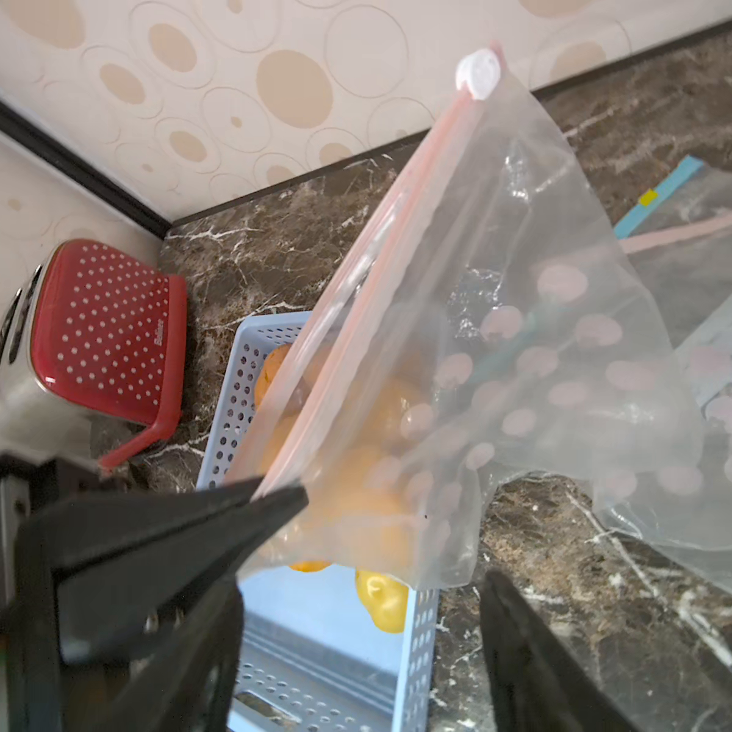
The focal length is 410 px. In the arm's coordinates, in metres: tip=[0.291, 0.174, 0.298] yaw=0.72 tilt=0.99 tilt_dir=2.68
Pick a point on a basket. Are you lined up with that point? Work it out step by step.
Basket: pixel (331, 674)
Where the gripper would land if lowered straight down: (549, 573)
Gap right in the image: about -0.202 m
Gap up in the image: about -0.081 m
Image right, in the arm's axes = (cos(yaw), sin(yaw)) = (cos(0.72), sin(0.72)) = (0.752, 0.659)
Image up, in the arm's axes = (-sin(yaw), cos(yaw)) = (-0.659, 0.752)
Move = gap right * image right + gap up * image up = -0.202 * (0.752, 0.659) + (-0.081) * (-0.659, 0.752) = (-0.099, -0.194) m
New position = tip + move = (0.291, 0.174) + (-0.099, -0.194) = (0.192, -0.020) m
Length of the move = sqrt((-0.099)^2 + (-0.194)^2) = 0.218 m
Lined up (within 0.02 m)? 0.218 >= 0.02, so no
